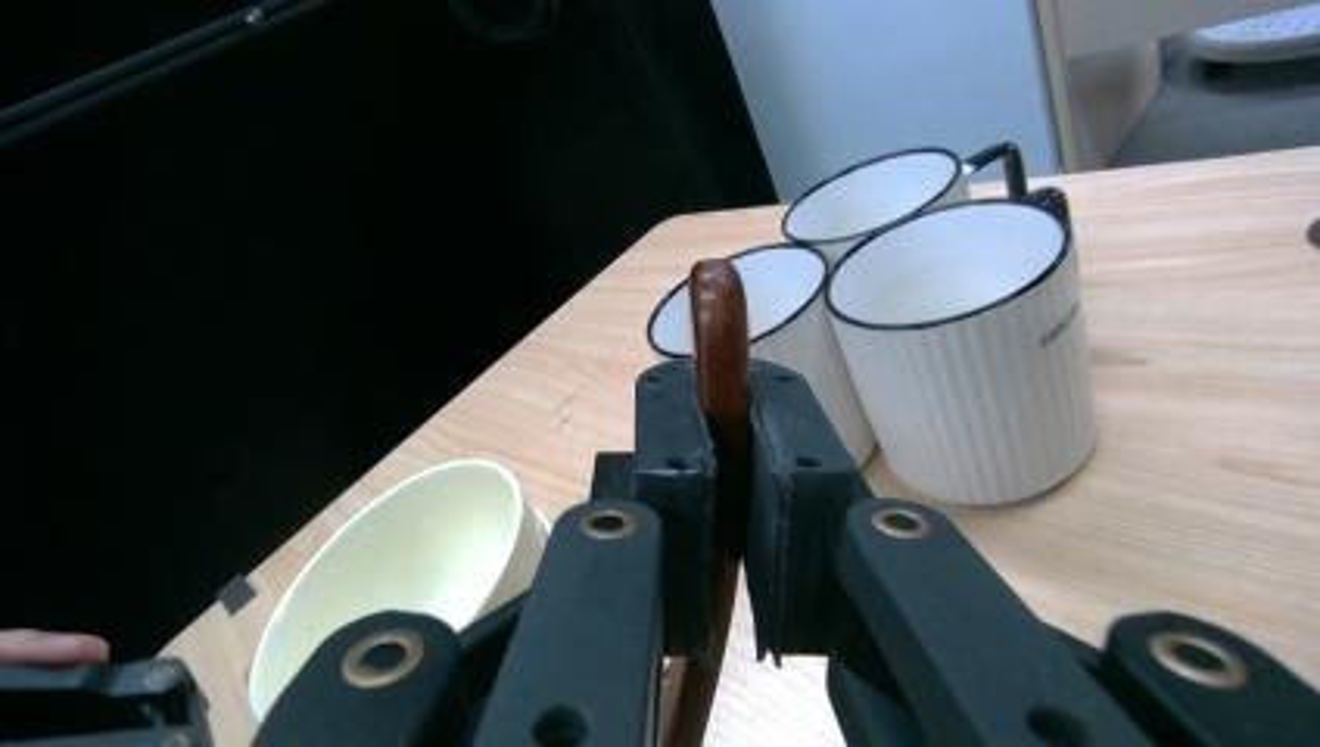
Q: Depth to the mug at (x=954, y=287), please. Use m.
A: 0.283 meters
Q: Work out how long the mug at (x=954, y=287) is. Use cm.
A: 11.9 centimeters
